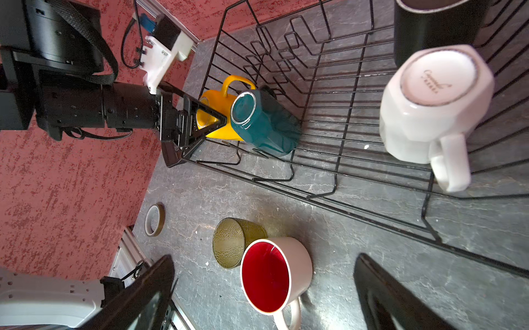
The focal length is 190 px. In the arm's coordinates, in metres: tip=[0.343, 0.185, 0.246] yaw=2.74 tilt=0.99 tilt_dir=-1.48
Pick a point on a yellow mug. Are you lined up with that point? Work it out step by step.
Yellow mug: pixel (219, 100)
Where the gripper would land if lowered straight down: (352, 245)
Offset right in the image ~ -0.148 m
Offset up in the image ~ 0.218 m
Image right, in the arm's axes = (cos(yaw), sin(yaw)) = (cos(2.74), sin(2.74)) = (-0.920, 0.391)
Image up, in the arm's axes = (-sin(yaw), cos(yaw)) = (-0.391, -0.920)
Move = offset right * image right + offset up * image up = -0.148 * (-0.920, 0.391) + 0.218 * (-0.391, -0.920) = (0.051, -0.258) m
Target = tip + move = (0.343, 0.185) + (0.051, -0.258) = (0.394, -0.073) m
Distance to move = sqrt(0.051**2 + (-0.258)**2) = 0.263 m
Lined up (within 0.02 m)? 0.263 >= 0.02, so no
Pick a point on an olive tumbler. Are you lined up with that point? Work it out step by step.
Olive tumbler: pixel (235, 233)
Where the gripper would land if lowered straight down: (352, 245)
Offset right in the image ~ -0.157 m
Offset up in the image ~ 0.018 m
Image right, in the arm's axes = (cos(yaw), sin(yaw)) = (cos(2.74), sin(2.74)) = (-0.920, 0.391)
Image up, in the arm's axes = (-sin(yaw), cos(yaw)) = (-0.391, -0.920)
Move = offset right * image right + offset up * image up = -0.157 * (-0.920, 0.391) + 0.018 * (-0.391, -0.920) = (0.137, -0.078) m
Target = tip + move = (0.343, 0.185) + (0.137, -0.078) = (0.480, 0.107) m
Distance to move = sqrt(0.137**2 + (-0.078)**2) = 0.158 m
Lined up (within 0.02 m)? 0.158 >= 0.02, so no
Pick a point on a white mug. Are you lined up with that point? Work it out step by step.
White mug: pixel (438, 92)
Where the gripper would land if lowered straight down: (352, 245)
Offset right in the image ~ 0.108 m
Offset up in the image ~ 0.111 m
Image right, in the arm's axes = (cos(yaw), sin(yaw)) = (cos(2.74), sin(2.74)) = (-0.920, 0.391)
Image up, in the arm's axes = (-sin(yaw), cos(yaw)) = (-0.391, -0.920)
Move = offset right * image right + offset up * image up = 0.108 * (-0.920, 0.391) + 0.111 * (-0.391, -0.920) = (-0.143, -0.060) m
Target = tip + move = (0.343, 0.185) + (-0.143, -0.060) = (0.200, 0.125) m
Distance to move = sqrt((-0.143)**2 + (-0.060)**2) = 0.155 m
Lined up (within 0.02 m)? 0.155 >= 0.02, so no
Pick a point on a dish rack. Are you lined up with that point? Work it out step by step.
Dish rack: pixel (320, 57)
Where the gripper would land if lowered straight down: (352, 245)
Offset right in the image ~ -0.001 m
Offset up in the image ~ 0.327 m
Image right, in the arm's axes = (cos(yaw), sin(yaw)) = (cos(2.74), sin(2.74)) = (-0.920, 0.391)
Image up, in the arm's axes = (-sin(yaw), cos(yaw)) = (-0.391, -0.920)
Move = offset right * image right + offset up * image up = -0.001 * (-0.920, 0.391) + 0.327 * (-0.391, -0.920) = (-0.127, -0.301) m
Target = tip + move = (0.343, 0.185) + (-0.127, -0.301) = (0.216, -0.116) m
Distance to move = sqrt((-0.127)**2 + (-0.301)**2) = 0.327 m
Lined up (within 0.02 m)? 0.327 >= 0.02, so no
